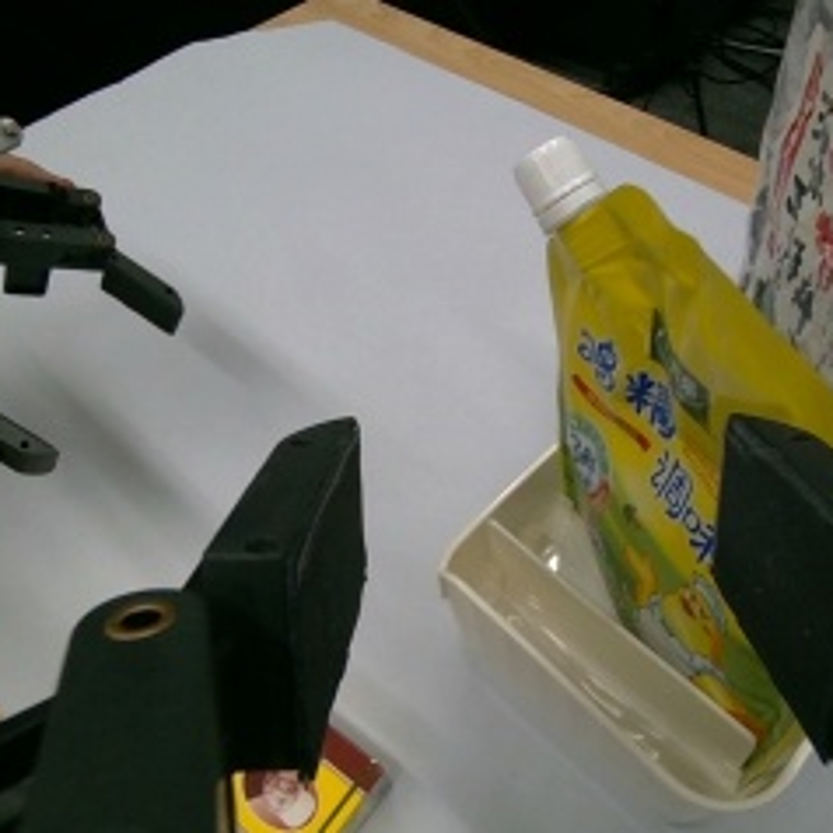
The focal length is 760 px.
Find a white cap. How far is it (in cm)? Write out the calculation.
Location: (554, 173)
Opposite edges: (536, 153), (575, 211)
Size in the image = sqrt((575 - 536)**2 + (211 - 153)**2) = 70 px
Actual size ~ 1.9 cm
Distance = focal length * actual size / size in the image = 760 * 1.9 / 70 = 20.6 cm
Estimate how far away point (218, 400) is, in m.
0.43
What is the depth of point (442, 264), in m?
0.49
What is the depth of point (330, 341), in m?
0.46
